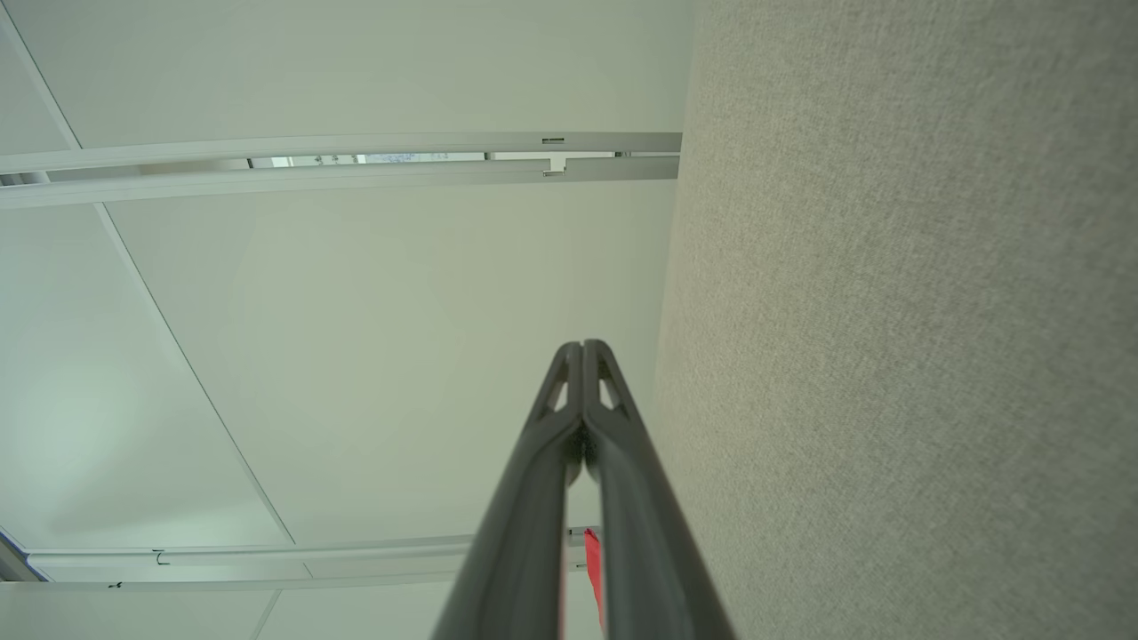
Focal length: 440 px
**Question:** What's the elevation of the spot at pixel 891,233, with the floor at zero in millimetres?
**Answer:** 0 millimetres

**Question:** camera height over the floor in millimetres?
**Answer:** 142 millimetres

